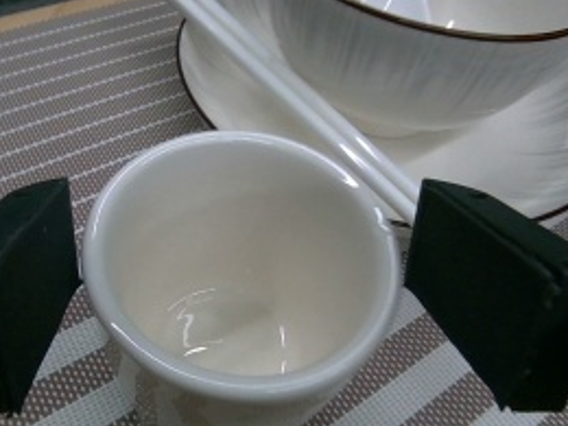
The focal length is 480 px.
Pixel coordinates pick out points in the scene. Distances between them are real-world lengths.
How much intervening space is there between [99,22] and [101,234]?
0.207 meters

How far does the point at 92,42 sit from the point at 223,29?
0.086 metres

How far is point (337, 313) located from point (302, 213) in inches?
0.97

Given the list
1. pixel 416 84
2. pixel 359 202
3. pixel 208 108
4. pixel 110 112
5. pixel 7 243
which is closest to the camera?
pixel 7 243

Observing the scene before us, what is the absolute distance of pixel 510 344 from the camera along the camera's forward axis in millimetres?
83

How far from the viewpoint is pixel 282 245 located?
0.412ft

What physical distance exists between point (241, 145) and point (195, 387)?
0.055 m

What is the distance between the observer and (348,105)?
0.589 ft

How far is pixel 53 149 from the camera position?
0.189m

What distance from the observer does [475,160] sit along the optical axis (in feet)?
0.712

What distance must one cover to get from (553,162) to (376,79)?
3.62 inches

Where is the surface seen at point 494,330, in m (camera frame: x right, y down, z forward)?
(0.035, 0.020, 0.086)

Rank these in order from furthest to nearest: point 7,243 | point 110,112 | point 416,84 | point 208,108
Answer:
point 110,112, point 208,108, point 416,84, point 7,243

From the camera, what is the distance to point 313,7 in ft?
0.522

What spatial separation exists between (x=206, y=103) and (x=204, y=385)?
0.457 ft

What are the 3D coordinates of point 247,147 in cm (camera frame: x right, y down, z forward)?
(-0.8, -1.4, 10.5)

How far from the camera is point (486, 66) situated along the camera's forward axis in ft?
0.505

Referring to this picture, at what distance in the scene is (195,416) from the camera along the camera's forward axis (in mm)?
80

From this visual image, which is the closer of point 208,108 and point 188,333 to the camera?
point 188,333

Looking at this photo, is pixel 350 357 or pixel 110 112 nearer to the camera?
pixel 350 357

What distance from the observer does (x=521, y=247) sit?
8.2 centimetres

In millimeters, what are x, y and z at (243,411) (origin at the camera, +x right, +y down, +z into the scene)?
(-6, 31, 74)

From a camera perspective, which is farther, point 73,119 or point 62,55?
point 62,55
